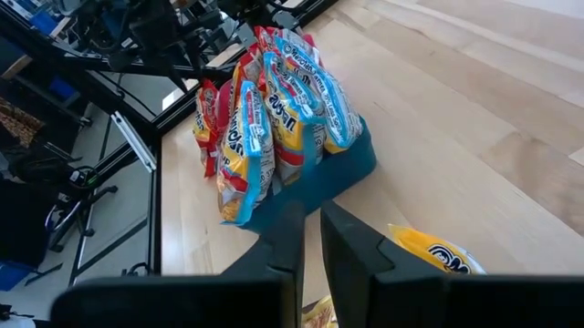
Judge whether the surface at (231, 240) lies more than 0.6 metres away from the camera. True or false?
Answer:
false
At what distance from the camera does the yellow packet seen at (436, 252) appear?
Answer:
0.162 metres
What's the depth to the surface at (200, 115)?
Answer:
0.483 metres
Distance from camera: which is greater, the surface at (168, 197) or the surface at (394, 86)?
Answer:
the surface at (168, 197)
